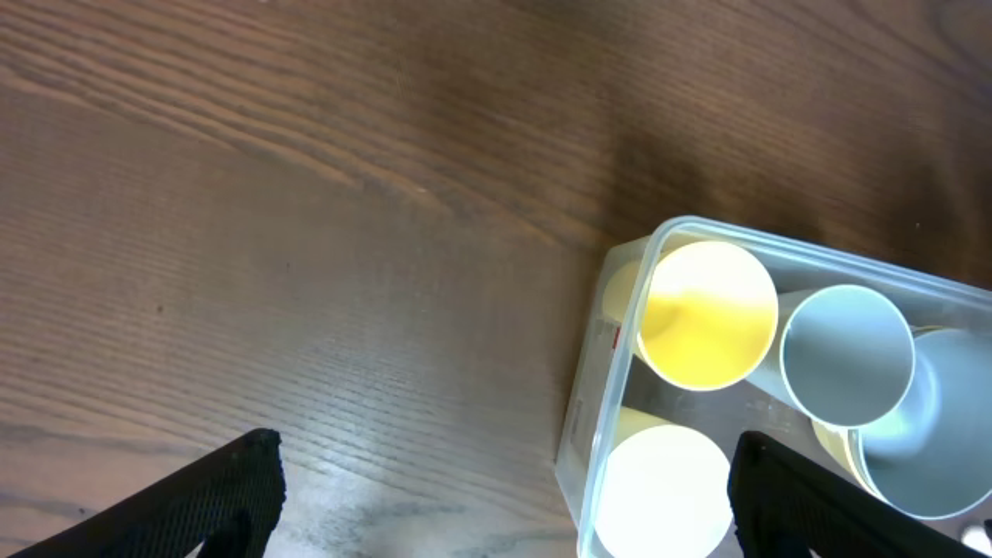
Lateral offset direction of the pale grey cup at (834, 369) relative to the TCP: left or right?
Right
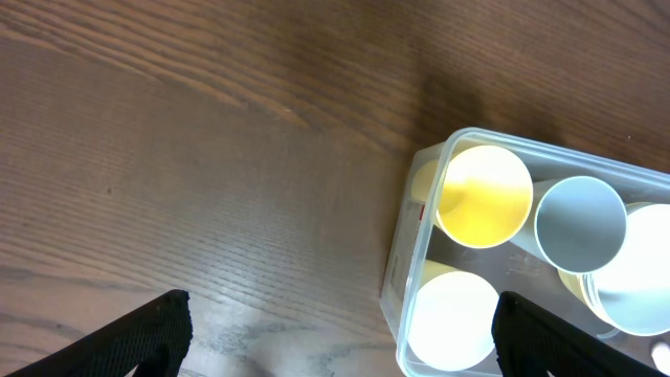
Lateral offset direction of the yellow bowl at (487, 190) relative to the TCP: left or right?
Right
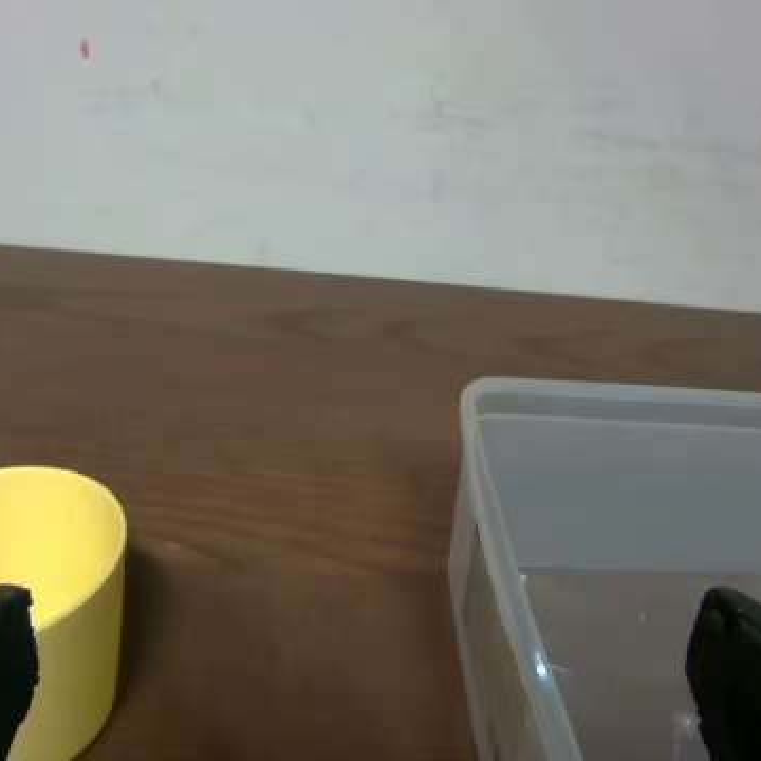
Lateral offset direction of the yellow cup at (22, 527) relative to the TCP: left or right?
Left
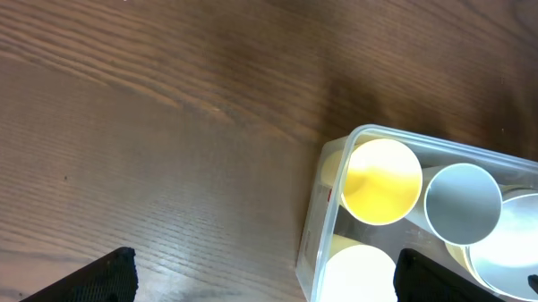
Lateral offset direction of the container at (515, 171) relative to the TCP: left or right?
Right
